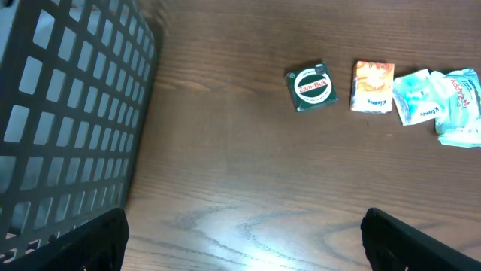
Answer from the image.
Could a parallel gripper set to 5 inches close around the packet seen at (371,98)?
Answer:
Yep.
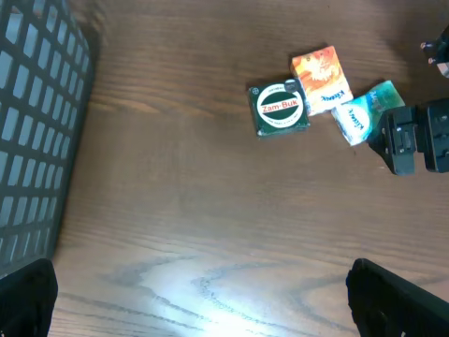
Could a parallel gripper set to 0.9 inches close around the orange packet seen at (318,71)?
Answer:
Nope.
